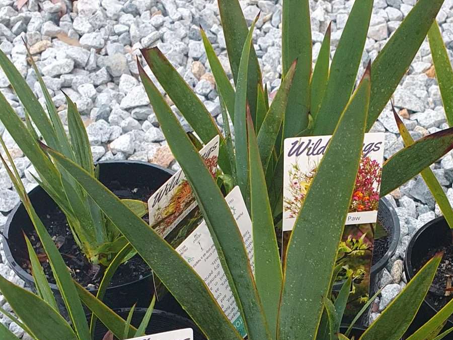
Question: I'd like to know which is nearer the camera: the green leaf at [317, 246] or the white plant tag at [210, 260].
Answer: green leaf

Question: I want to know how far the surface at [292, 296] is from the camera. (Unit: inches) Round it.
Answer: 28

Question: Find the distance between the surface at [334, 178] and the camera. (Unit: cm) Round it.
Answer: 64

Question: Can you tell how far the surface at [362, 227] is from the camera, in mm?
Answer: 832

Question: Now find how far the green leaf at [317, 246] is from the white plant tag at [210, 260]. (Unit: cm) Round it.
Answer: 12

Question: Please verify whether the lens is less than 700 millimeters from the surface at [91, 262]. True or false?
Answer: False

